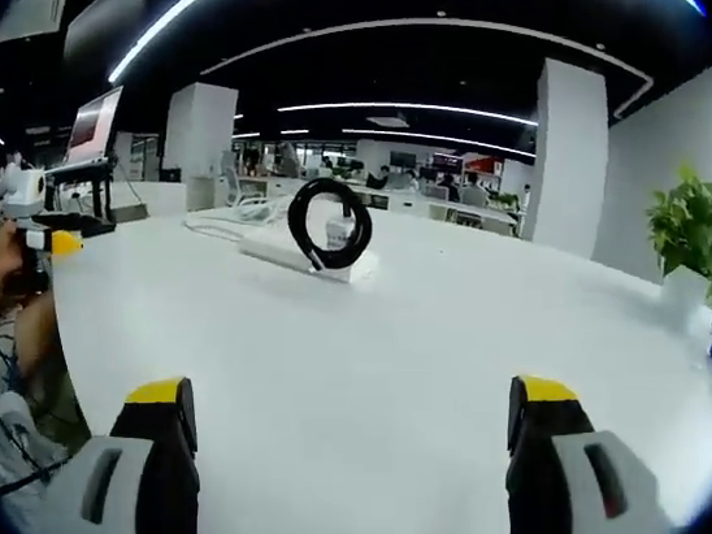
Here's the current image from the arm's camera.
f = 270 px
Input: Range to pixel (515,170)?
Output: 4.44 metres
Input: I'd like to know which is nearer the camera: pixel (222,477) or pixel (543,211).
Output: pixel (222,477)
Input: Estimate, in the real 3D scene, the distance from pixel (543,211) to pixel (222,477).
Output: 2.83 metres
Input: Estimate the real-world distance between pixel (561,176) and pixel (270,246).
Output: 2.72 metres
Input: What's the 3D distance pixel (430,143) to pixel (433,473)?
Output: 5.71 metres
Input: how much behind pixel (270,246) is pixel (561,176)
Output: 1.56 metres
